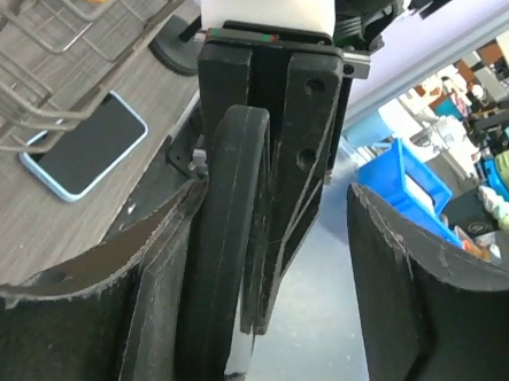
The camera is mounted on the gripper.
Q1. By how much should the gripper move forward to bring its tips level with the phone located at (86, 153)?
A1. 0.209 meters

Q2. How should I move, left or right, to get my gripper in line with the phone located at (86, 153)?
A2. left

